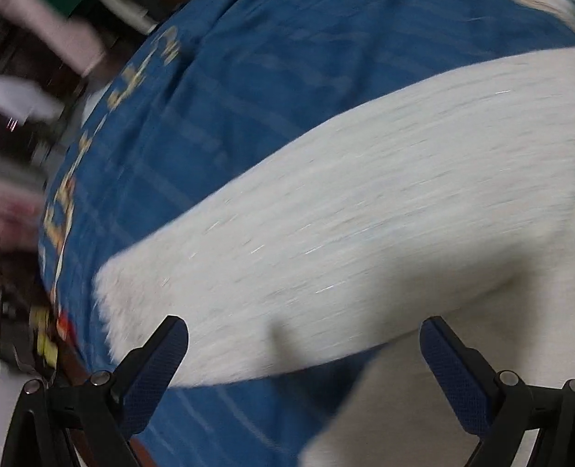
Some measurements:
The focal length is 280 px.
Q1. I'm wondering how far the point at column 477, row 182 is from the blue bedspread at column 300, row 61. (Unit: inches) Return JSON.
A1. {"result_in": 7.6}

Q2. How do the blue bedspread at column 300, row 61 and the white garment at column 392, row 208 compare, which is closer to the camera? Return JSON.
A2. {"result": "white garment"}

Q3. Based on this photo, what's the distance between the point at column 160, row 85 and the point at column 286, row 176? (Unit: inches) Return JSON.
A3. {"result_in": 9.2}

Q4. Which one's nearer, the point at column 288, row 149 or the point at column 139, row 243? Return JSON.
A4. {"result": "point at column 288, row 149"}

